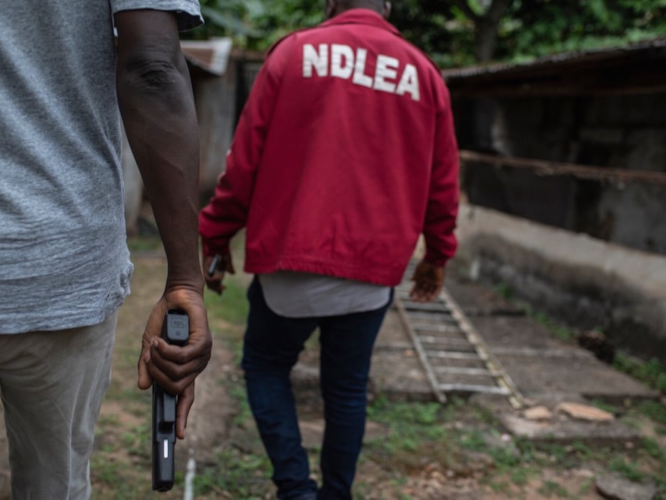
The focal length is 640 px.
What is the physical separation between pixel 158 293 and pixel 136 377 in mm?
2227

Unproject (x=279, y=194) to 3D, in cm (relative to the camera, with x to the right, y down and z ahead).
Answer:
(-18, -18, 210)

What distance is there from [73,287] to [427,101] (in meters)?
1.41

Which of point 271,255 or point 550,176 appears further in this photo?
point 550,176

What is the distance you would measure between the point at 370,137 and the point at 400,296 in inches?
160

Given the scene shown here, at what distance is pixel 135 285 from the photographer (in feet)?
19.6

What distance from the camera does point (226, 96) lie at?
11336 mm

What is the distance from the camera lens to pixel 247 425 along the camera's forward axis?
3111 millimetres

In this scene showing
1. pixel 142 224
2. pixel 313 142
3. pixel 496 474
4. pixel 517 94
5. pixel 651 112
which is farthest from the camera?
pixel 142 224

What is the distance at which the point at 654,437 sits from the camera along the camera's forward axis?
11.6ft

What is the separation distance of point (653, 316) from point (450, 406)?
6.99ft

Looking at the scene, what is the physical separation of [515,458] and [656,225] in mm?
2746

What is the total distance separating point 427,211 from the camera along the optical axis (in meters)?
2.39

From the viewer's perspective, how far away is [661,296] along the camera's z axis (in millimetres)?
4750

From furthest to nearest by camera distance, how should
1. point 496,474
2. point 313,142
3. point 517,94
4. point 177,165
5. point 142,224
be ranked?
1. point 142,224
2. point 517,94
3. point 496,474
4. point 313,142
5. point 177,165

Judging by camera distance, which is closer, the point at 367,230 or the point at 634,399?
the point at 367,230

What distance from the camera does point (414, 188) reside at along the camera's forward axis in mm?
2186

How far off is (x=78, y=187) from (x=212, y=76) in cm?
971

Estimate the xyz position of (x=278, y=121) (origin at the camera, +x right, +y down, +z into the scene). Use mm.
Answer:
(-176, -417, 2078)

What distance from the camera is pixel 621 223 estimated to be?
17.5ft

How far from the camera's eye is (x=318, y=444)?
3.01 metres

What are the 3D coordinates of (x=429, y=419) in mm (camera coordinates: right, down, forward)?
(508, 892, 3385)

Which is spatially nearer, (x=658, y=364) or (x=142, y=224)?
(x=658, y=364)
